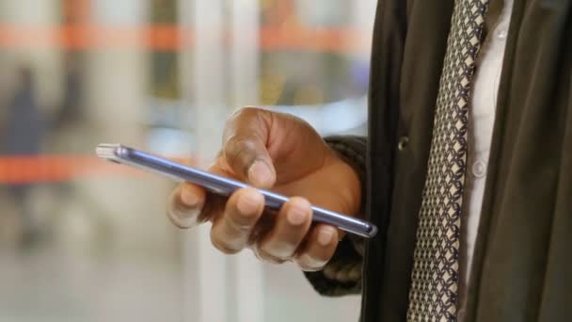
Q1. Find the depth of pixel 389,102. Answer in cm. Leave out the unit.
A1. 62.5

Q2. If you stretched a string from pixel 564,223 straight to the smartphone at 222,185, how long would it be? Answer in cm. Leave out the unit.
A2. 17.4

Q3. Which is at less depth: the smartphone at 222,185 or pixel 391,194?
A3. smartphone at 222,185

